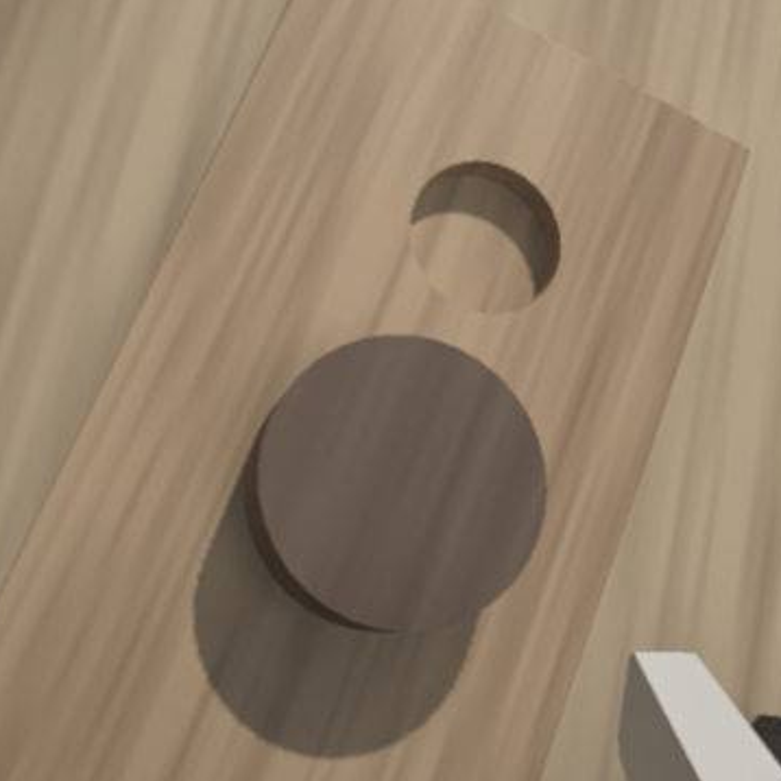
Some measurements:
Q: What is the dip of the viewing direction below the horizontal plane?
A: 70 degrees
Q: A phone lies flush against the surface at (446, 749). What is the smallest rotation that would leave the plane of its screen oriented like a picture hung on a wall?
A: 90 degrees
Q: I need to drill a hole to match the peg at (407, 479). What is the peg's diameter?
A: 0.039 m
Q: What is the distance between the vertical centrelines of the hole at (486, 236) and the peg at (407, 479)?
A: 0.043 m
